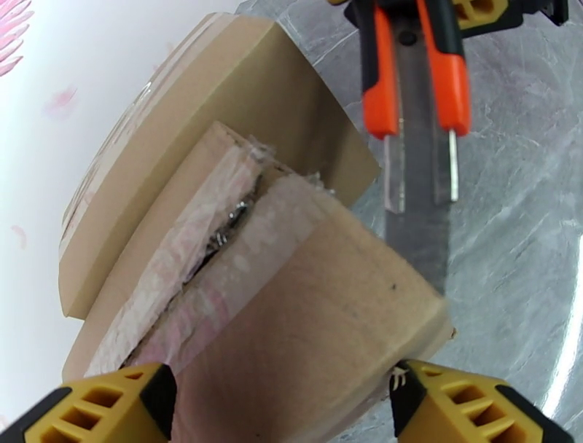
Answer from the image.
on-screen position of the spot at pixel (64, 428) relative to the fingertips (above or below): Below.
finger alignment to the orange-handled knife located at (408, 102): Right 0.031 metres, up 0.081 metres.
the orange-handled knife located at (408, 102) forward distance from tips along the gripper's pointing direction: 0.021 metres.
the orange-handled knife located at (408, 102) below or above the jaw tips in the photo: Above.
